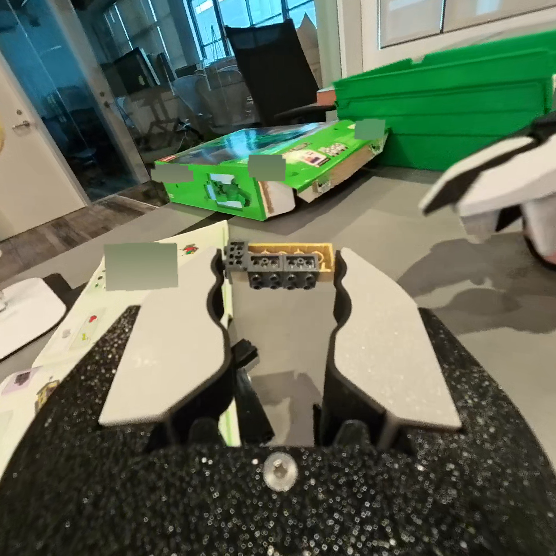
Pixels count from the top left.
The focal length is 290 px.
less depth (the surface at 19,268 vs the surface at 236,8):
surface at 19,268
the surface at 469,123 depth estimate (metres):
0.34
camera range to the surface at 407,392 (metres):
0.07
